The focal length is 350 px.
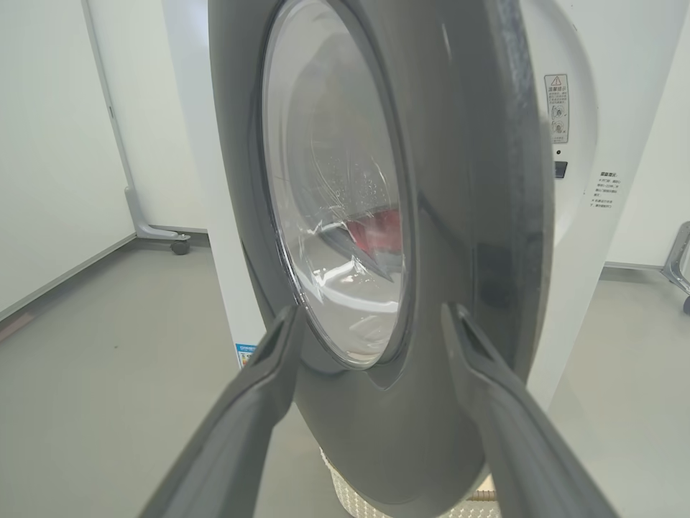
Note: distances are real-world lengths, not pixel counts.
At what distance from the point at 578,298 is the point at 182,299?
3.226 feet

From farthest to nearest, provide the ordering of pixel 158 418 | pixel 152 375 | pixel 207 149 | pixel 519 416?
pixel 152 375
pixel 158 418
pixel 207 149
pixel 519 416

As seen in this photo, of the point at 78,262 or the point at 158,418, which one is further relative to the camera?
the point at 78,262

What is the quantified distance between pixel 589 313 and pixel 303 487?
2.953 feet

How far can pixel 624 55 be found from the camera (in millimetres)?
367

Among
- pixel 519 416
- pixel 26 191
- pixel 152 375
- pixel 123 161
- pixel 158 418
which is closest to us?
pixel 519 416

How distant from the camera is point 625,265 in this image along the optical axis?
1.087m

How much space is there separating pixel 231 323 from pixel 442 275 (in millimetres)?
546

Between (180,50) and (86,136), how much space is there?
2.634 feet

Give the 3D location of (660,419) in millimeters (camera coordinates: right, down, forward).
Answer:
(631, 320, 627)

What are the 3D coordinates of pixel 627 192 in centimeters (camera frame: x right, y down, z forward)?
(36.3, -8.6, 42.5)

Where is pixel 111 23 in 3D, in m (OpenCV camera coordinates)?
(-0.647, -0.655, 1.013)

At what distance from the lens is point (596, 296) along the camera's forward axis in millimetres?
1039

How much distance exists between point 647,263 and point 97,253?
5.771 feet

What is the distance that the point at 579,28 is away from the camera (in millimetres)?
364

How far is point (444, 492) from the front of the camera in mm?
164

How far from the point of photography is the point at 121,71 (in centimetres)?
106.6

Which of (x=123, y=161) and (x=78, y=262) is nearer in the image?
(x=78, y=262)

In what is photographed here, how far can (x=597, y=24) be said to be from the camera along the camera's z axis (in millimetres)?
359

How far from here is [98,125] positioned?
1075 millimetres

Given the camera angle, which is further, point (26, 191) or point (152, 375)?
point (26, 191)

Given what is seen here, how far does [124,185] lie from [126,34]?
0.449 meters

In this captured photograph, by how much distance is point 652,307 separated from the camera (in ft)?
3.224
